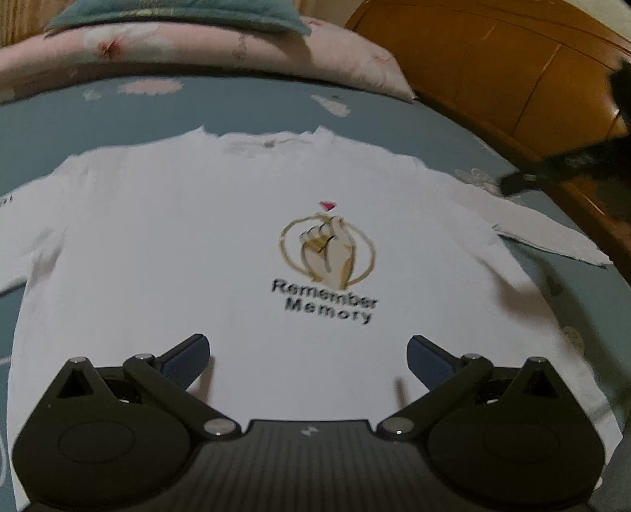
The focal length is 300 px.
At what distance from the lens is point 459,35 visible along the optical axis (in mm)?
790

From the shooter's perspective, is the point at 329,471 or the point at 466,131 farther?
the point at 466,131

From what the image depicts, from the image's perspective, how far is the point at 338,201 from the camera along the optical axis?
0.979 feet

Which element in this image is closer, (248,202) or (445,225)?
(248,202)

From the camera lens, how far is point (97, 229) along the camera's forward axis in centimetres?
19.6

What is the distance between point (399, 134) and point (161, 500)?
0.626 metres

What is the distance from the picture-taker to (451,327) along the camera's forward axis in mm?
214

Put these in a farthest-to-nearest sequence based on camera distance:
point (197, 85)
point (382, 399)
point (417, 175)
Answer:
1. point (197, 85)
2. point (417, 175)
3. point (382, 399)

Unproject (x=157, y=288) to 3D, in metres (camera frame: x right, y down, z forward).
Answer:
(-0.102, 0.021, 0.177)

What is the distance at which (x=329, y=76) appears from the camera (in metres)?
0.759

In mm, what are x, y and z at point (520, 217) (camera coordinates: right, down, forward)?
(342, -67, 419)

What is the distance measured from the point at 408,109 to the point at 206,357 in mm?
882

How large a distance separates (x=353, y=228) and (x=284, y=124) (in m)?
0.260

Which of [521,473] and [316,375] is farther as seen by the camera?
[316,375]

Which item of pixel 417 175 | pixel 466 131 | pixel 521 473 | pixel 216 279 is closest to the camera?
pixel 521 473

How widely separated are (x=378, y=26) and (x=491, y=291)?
144.7 centimetres

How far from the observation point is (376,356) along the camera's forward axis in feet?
0.597

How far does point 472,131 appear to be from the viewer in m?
0.814

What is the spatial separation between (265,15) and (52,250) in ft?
2.395

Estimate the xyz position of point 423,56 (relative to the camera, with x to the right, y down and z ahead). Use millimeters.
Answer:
(425, -783, 944)

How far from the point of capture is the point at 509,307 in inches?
9.78

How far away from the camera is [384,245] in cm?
26.4

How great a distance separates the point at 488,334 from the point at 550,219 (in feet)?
1.349
